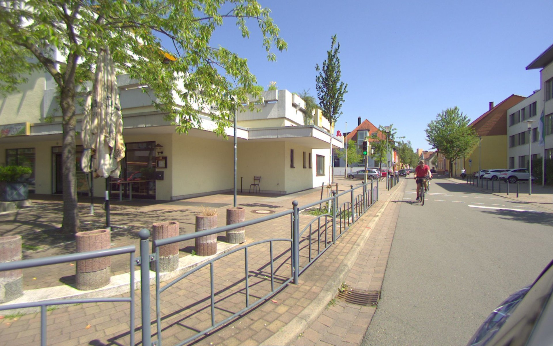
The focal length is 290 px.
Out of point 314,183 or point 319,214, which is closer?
point 319,214

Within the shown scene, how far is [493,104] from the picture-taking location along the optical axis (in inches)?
2071

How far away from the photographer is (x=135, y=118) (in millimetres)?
9601

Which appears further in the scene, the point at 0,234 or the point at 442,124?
the point at 442,124

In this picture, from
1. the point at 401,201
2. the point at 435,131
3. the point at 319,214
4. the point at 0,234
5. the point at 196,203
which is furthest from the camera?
the point at 435,131

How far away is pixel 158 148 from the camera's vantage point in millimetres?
11652

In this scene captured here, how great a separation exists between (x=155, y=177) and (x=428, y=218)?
33.3 feet

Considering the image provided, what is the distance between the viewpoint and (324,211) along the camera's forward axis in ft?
27.9

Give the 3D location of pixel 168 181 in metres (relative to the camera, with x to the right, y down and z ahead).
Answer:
(-4.30, 0.46, 11.75)

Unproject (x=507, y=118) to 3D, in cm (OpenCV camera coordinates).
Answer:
(3861, -801, 4694)

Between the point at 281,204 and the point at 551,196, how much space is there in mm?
16483

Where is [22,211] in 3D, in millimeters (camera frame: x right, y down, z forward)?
(-7870, 1248, 8971)

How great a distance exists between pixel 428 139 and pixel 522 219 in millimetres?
44246

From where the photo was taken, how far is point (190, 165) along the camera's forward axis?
12.7 meters

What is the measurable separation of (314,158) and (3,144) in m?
18.8

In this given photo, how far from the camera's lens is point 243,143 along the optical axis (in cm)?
1581

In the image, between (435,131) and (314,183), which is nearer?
(314,183)

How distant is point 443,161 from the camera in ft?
254

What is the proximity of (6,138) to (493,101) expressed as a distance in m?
66.8

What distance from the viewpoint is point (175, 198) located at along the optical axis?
38.8 ft

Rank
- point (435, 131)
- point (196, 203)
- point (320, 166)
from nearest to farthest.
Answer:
1. point (196, 203)
2. point (320, 166)
3. point (435, 131)

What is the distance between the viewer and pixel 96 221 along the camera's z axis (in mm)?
7314

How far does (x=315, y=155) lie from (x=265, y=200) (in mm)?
10006
